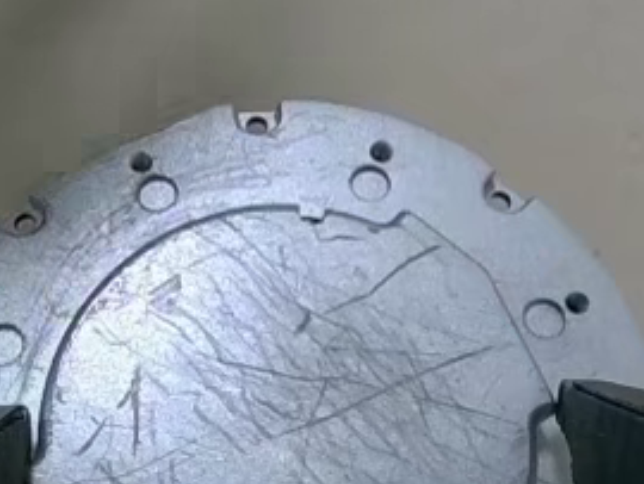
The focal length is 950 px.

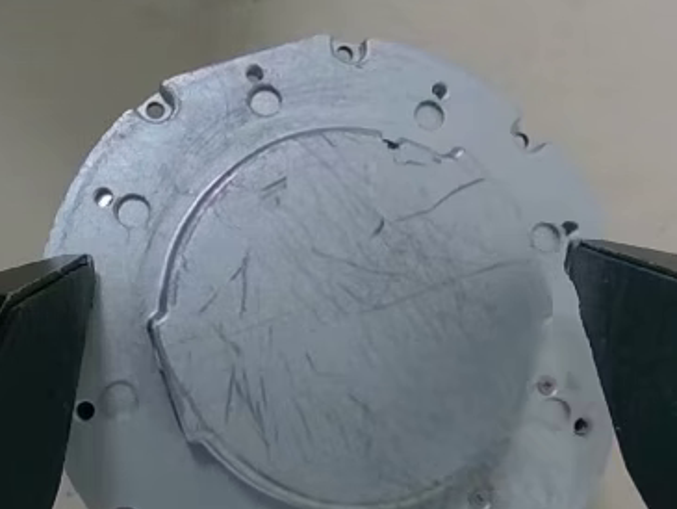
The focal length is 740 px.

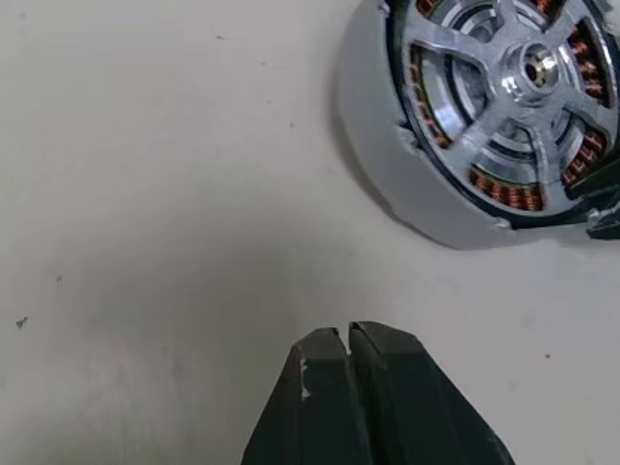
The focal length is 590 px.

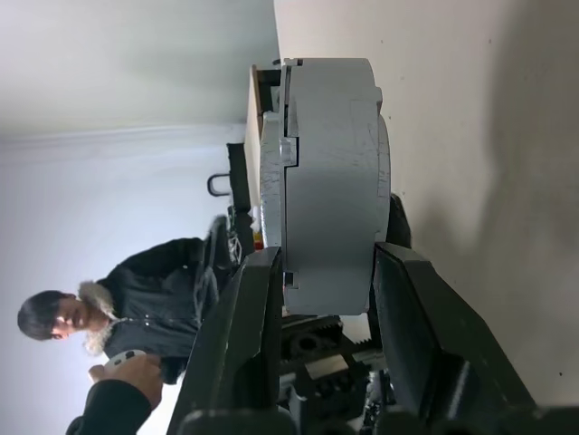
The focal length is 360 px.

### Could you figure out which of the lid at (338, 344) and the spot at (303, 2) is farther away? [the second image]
the spot at (303, 2)

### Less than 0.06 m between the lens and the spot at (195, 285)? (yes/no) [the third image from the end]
no

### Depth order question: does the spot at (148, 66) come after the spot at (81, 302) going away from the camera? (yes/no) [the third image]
yes

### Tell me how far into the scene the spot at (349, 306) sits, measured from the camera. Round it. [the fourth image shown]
0.11 m

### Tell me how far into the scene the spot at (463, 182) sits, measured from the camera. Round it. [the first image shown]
0.12 m

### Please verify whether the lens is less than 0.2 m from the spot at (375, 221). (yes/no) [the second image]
yes

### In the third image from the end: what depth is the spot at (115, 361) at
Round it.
0.09 m

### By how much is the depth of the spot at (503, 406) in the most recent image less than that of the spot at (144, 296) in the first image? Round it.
0.05 m

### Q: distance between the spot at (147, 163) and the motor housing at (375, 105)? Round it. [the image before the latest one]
0.06 m

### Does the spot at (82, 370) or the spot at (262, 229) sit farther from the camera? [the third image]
the spot at (262, 229)

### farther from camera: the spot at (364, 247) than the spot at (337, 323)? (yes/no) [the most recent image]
no

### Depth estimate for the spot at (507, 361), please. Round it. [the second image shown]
0.10 m

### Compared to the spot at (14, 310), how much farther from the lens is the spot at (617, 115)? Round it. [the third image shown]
0.05 m

